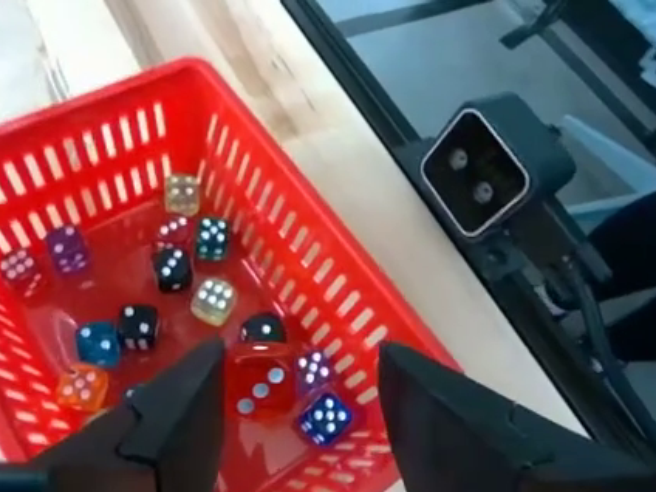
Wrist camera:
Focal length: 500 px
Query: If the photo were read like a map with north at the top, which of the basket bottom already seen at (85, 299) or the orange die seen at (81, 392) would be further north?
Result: the basket bottom already
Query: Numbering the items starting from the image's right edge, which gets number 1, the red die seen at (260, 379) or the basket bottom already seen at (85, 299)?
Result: the red die
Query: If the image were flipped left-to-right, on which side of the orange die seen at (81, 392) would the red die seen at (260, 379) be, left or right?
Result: left
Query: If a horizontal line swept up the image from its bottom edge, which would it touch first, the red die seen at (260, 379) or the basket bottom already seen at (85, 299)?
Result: the red die
